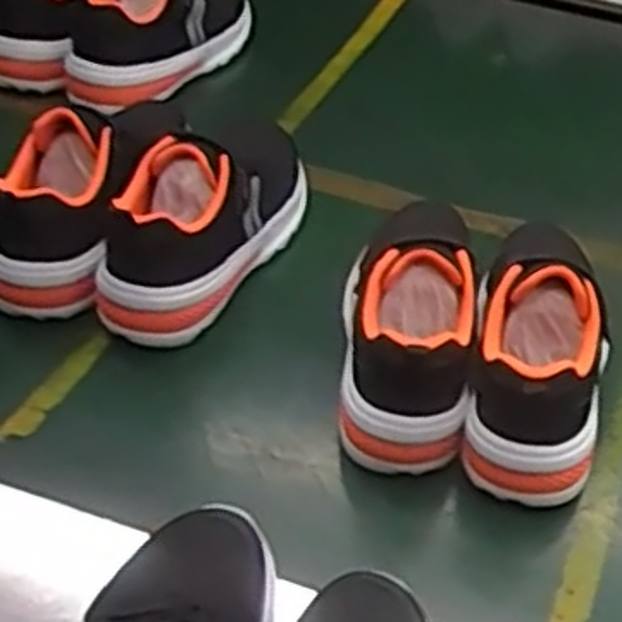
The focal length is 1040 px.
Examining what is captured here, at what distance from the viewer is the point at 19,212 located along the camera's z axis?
68.4 centimetres

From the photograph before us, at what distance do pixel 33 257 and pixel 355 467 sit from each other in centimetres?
25.2

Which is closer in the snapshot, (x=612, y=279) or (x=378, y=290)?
(x=378, y=290)

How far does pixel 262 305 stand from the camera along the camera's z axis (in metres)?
0.763

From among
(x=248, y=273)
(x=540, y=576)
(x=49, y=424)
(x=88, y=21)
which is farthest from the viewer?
(x=88, y=21)

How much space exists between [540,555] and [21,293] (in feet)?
1.236

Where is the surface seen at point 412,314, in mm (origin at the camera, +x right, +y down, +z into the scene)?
(63, 2, 639)

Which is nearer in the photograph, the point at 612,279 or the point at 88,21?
the point at 612,279

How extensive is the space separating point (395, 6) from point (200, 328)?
1.713 ft

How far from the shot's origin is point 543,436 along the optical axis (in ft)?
1.934

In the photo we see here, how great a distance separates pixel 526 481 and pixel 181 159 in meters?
0.310

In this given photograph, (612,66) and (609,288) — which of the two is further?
(612,66)

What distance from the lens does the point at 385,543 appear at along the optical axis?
0.624 meters

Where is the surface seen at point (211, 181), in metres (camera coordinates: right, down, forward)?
(-0.065, -0.085, 0.701)

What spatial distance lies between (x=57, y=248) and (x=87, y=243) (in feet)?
0.062

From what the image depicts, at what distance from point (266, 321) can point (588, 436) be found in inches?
10.04

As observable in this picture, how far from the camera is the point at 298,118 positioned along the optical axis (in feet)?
3.019

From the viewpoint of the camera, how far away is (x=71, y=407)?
672mm

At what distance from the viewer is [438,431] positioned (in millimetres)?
611

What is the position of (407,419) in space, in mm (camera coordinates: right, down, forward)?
(57, 64, 609)

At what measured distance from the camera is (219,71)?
0.958 metres

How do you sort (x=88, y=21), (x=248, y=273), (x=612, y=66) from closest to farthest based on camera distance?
(x=248, y=273), (x=88, y=21), (x=612, y=66)

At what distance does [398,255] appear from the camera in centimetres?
63.7
